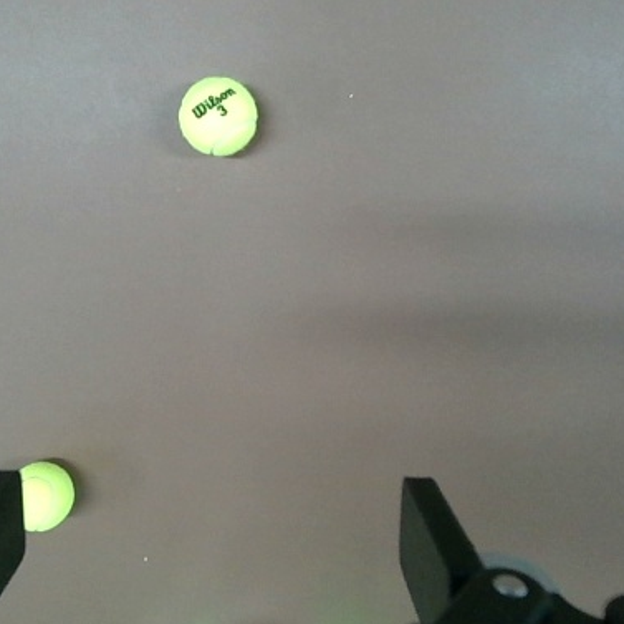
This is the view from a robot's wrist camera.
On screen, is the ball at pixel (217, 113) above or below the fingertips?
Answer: above
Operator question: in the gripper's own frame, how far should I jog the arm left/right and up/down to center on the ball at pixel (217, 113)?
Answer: left by 0.8 inches, up by 6.3 inches
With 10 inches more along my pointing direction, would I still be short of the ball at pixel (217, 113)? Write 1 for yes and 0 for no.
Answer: 1
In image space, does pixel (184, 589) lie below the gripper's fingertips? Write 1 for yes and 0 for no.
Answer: 1
